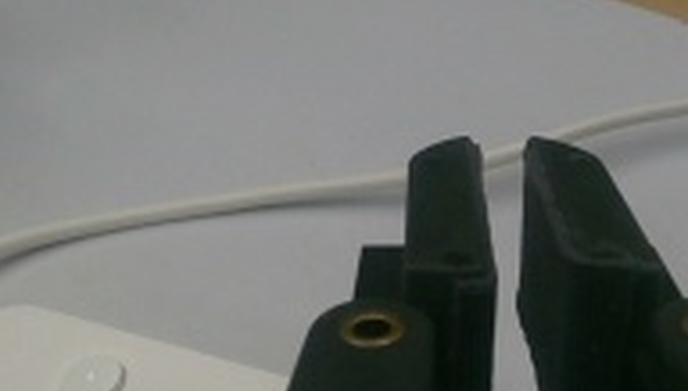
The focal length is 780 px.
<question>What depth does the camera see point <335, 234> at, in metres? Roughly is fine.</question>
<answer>Seen from the camera, point <335, 234> lies at a depth of 0.29 metres.</answer>
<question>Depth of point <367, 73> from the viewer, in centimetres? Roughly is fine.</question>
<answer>Along the camera's viewing axis, point <367, 73> is 38 centimetres out.</answer>
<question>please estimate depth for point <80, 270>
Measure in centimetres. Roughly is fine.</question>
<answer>Point <80, 270> sits 28 centimetres from the camera.</answer>
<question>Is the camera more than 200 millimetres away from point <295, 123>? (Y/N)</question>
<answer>Y.</answer>
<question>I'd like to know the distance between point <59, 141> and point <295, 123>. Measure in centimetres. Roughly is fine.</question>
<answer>The real-world distance between point <59, 141> and point <295, 123> is approximately 10 centimetres.</answer>
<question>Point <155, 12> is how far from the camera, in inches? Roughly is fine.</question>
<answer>The camera is separated from point <155, 12> by 18 inches.</answer>
